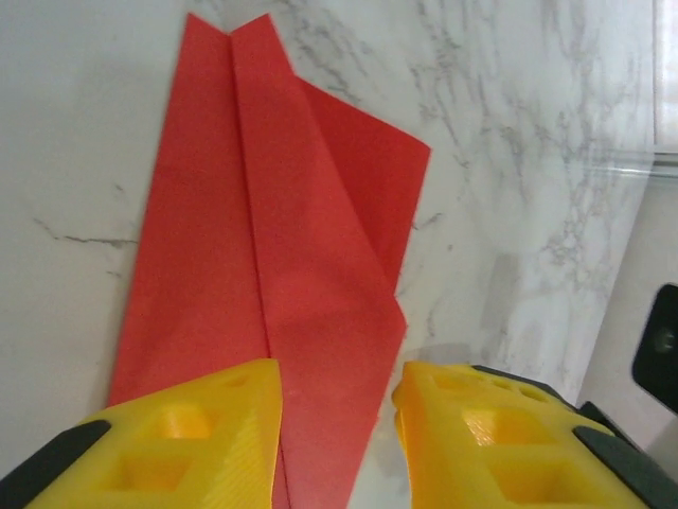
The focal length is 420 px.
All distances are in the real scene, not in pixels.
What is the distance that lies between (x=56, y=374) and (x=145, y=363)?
0.056ft

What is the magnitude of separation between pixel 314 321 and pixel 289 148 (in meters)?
0.052

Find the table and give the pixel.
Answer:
[530, 159]

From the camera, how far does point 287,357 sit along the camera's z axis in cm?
12.4

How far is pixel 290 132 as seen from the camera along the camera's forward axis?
0.104m

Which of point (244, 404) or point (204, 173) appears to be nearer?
point (244, 404)

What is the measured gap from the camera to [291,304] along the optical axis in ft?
0.391

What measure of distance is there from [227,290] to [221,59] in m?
0.053

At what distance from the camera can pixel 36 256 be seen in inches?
2.86

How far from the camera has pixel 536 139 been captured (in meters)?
0.238

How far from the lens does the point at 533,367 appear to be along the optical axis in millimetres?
350

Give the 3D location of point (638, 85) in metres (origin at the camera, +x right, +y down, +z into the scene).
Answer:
(0.300, -0.167, 0.409)

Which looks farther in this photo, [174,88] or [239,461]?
[174,88]

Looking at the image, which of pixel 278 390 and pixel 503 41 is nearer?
pixel 278 390

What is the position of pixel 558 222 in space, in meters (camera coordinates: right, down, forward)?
(0.166, -0.023, 0.309)

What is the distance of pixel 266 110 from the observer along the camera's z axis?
0.098 meters

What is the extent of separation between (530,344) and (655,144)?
458mm

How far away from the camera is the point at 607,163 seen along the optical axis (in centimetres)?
38.8
